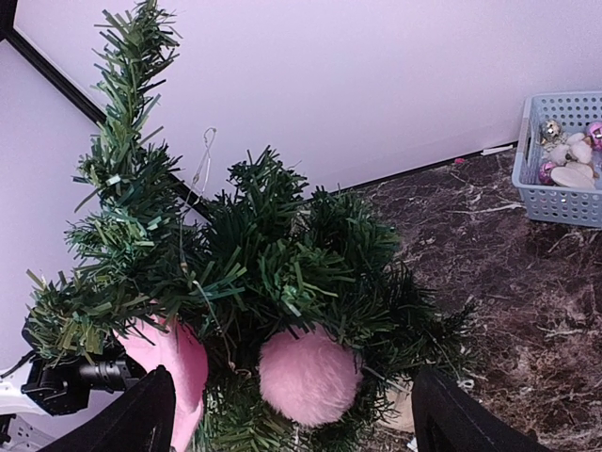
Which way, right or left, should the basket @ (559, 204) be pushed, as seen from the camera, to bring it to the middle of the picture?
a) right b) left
b
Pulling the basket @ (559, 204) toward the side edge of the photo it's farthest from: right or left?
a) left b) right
a
